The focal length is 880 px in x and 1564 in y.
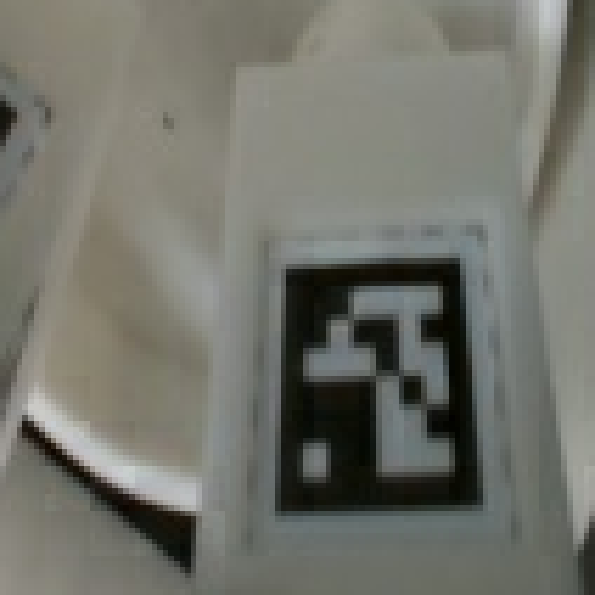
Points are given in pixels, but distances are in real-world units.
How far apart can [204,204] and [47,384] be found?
1.00 inches

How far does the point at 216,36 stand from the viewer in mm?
122

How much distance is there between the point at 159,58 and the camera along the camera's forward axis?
123mm

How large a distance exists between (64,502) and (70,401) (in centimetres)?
5.7

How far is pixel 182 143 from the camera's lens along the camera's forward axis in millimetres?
125

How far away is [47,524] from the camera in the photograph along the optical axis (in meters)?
0.171

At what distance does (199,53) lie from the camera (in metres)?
0.123

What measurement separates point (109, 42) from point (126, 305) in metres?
0.021

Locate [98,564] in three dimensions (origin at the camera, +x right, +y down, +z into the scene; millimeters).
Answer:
(-38, 29, 172)

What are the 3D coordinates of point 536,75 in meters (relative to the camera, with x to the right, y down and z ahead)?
(0.033, -0.017, 0.122)

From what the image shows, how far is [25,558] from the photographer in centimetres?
16.4

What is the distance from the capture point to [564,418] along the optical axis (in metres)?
0.130

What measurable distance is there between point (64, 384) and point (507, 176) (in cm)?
6.4

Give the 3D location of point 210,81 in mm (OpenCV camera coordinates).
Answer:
(-12, -17, 123)

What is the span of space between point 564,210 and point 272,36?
0.141ft

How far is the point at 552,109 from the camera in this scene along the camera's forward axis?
126 millimetres

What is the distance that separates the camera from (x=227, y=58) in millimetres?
122
